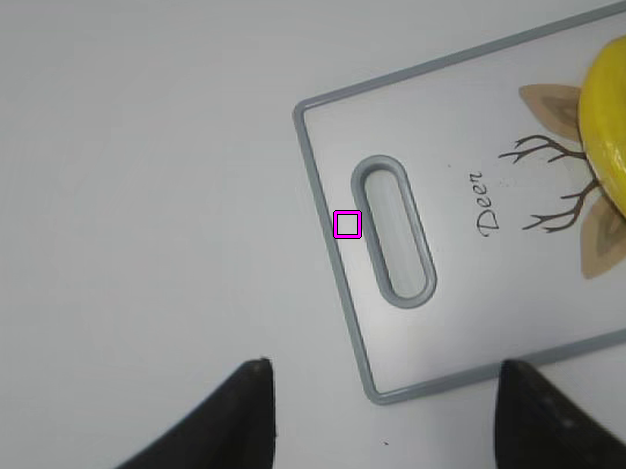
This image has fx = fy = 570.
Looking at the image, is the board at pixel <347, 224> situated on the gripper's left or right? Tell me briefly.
Looks like left.
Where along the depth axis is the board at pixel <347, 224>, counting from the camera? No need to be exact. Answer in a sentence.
The depth is 0.40 meters.
